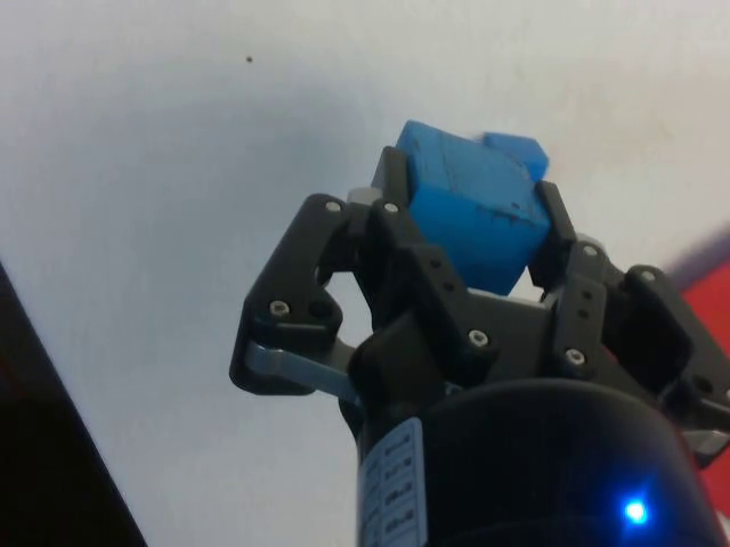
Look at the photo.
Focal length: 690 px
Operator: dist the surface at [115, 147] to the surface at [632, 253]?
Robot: around 316 mm
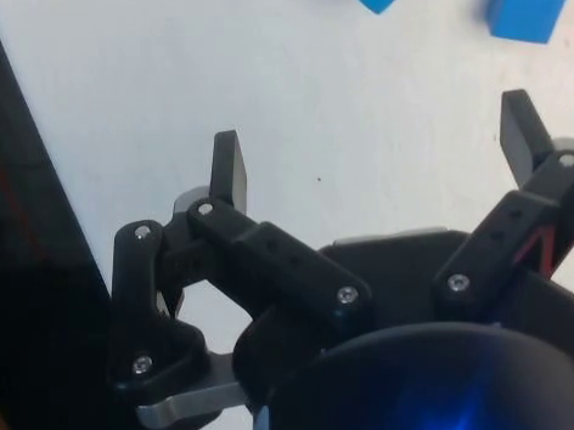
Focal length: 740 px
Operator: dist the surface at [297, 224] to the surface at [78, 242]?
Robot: around 1240 mm
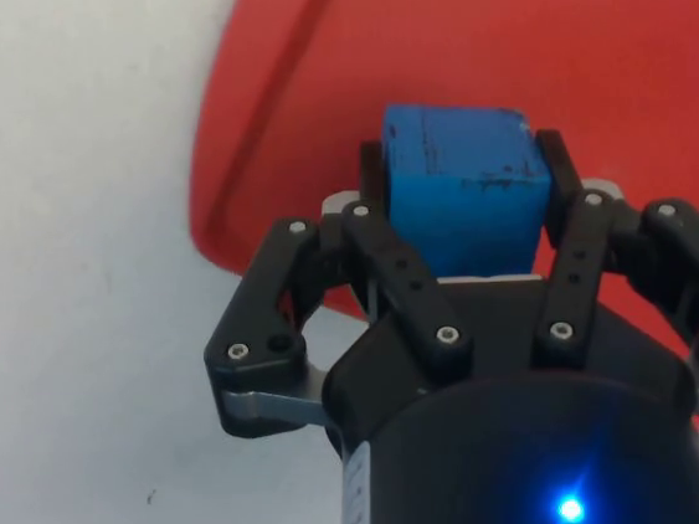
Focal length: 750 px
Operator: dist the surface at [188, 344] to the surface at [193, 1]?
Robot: around 185 mm
